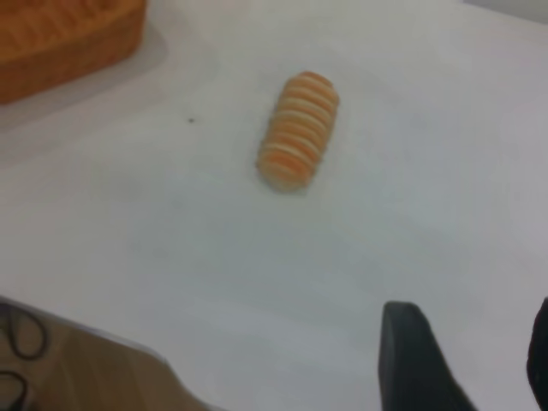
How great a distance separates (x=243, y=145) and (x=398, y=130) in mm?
171

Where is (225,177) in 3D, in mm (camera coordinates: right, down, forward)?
(-45, -32, 523)

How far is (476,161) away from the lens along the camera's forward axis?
0.555 meters

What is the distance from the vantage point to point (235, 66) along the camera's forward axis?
609 millimetres

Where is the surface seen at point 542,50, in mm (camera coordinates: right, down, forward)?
(342, -200, 659)

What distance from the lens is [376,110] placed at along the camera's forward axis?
58.7 cm

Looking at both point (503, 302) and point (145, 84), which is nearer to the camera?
point (503, 302)

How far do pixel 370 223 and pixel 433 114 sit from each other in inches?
6.69

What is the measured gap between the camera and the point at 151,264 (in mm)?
467

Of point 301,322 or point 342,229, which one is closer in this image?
point 301,322

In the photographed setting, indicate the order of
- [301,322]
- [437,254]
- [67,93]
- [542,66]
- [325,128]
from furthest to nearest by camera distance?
1. [542,66]
2. [67,93]
3. [325,128]
4. [437,254]
5. [301,322]

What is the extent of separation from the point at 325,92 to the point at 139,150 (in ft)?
0.664

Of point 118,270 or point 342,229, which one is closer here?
point 118,270

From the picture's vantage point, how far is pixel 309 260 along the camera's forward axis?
47.9 cm

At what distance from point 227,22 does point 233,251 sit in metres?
0.320

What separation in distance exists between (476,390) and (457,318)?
0.061m

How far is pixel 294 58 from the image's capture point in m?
0.623

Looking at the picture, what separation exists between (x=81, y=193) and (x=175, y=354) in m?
0.185

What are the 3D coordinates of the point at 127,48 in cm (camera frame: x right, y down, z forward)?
(-15.7, -17.8, 57.6)

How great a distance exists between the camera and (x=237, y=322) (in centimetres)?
44.3

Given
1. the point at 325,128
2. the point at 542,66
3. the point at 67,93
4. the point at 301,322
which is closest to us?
the point at 301,322

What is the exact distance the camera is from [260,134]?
557mm

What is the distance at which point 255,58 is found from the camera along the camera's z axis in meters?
0.619
